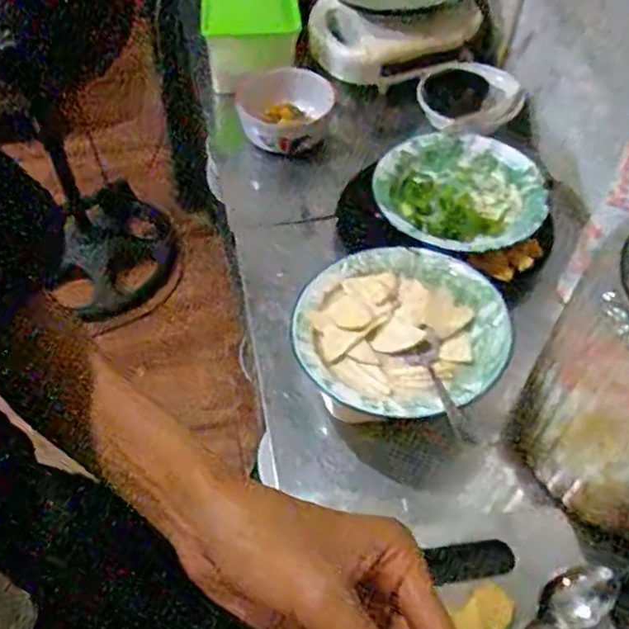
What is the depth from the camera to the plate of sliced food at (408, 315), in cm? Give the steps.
Edge pixels: (290, 334), (513, 334)
Real size parallel to the image plane ≈ 23.4 cm
Size in the image = 513 - 290 = 223 px
Focal length ≈ 630 px
Distance from the camera = focal length · real size / size in the image = 630 · 23.4 / 223 = 66.1 cm
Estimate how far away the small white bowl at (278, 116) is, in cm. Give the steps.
Edge pixels: (234, 101), (336, 101)
Real size parallel to the image plane ≈ 15.7 cm
Size in the image = 336 - 234 = 102 px
Distance from the camera = focal length · real size / size in the image = 630 · 15.7 / 102 = 97.0 cm
